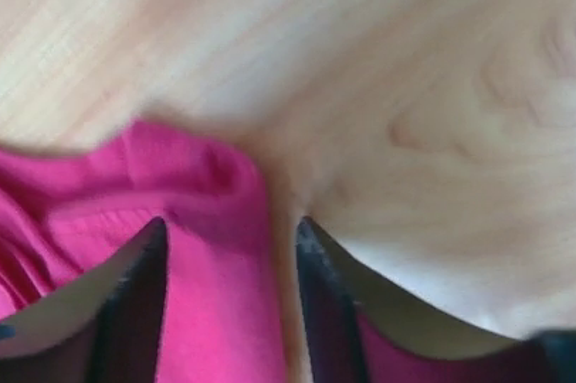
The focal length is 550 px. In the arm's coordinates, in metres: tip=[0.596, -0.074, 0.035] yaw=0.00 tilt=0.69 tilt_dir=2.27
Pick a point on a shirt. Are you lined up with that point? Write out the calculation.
Shirt: pixel (3, 200)
Spot straight below the gripper: (239, 222)
Offset right in the picture ≈ -0.094 m
Offset up in the picture ≈ -0.013 m (measured parallel to the ground, though from here the point appears above the landing spot)
Picture right, in the arm's axes = (cos(yaw), sin(yaw)) = (cos(0.00), sin(0.00)) = (1.000, 0.000)
Picture up, in the arm's axes = (-sin(yaw), cos(yaw)) = (0.000, 1.000)
Move = offset right * picture right + offset up * picture up = -0.094 * (1.000, 0.000) + (-0.013) * (0.000, 1.000) = (-0.094, -0.013) m
Target = tip + move = (0.596, -0.074) + (-0.094, -0.013) = (0.502, -0.087) m
Length of the move = sqrt((-0.094)^2 + (-0.013)^2) = 0.095 m
Lined up (within 0.02 m)? 0.095 >= 0.02, so no
